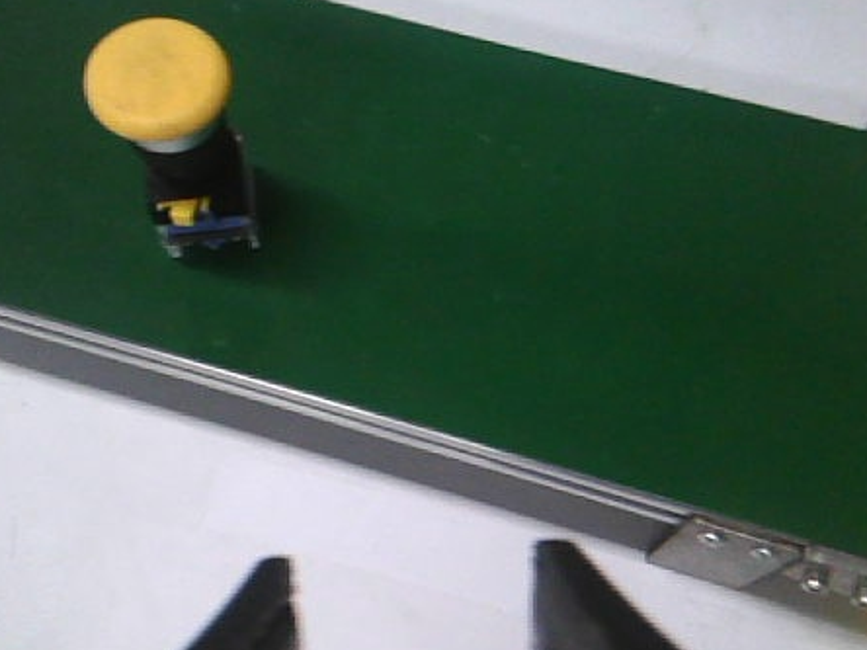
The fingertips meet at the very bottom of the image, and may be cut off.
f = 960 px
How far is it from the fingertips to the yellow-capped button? About 173 millimeters.
